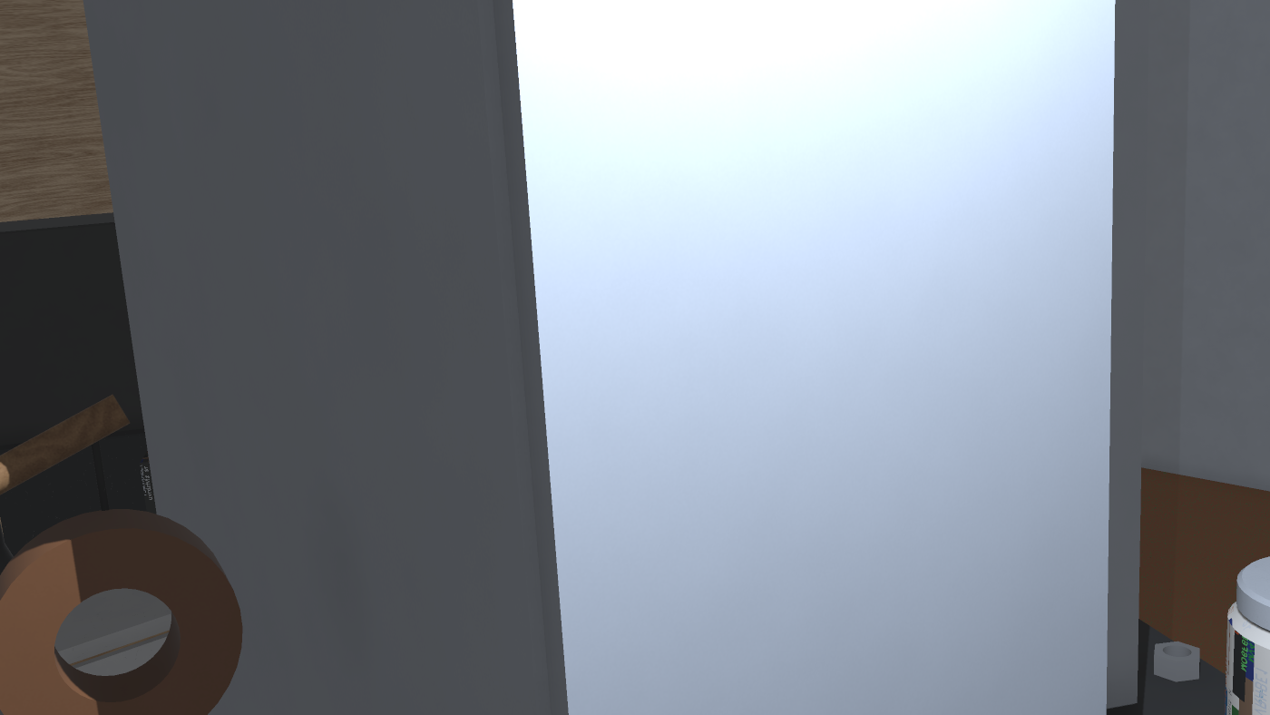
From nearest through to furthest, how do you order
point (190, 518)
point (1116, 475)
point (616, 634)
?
point (616, 634)
point (190, 518)
point (1116, 475)

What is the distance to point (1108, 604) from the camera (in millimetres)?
811

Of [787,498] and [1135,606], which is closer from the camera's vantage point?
[787,498]

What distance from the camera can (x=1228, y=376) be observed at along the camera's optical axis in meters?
3.42

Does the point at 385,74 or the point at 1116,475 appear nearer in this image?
the point at 385,74

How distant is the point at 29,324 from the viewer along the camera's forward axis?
8.869 ft

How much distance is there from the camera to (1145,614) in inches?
108.64

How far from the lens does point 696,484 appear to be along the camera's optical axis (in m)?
0.33

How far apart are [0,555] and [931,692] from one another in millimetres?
488

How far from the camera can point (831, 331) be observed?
0.34m

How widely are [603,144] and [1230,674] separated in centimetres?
49.6

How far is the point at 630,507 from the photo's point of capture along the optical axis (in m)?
0.32

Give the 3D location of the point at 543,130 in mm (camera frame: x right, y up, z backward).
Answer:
(-19, 46, -292)

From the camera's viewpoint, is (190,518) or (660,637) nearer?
(660,637)

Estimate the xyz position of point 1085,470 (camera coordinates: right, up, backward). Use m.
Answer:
(0.127, -0.032, -0.403)

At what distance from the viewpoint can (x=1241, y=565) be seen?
9.733 feet

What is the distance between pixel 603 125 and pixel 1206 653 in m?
2.57

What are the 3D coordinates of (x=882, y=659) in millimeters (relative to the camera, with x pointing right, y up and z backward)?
(64, -78, -370)

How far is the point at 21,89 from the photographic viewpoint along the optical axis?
10.479 feet

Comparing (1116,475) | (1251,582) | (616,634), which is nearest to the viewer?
(616,634)

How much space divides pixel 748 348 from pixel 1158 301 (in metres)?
3.42

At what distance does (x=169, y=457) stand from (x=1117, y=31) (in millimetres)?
513

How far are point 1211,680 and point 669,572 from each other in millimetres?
645
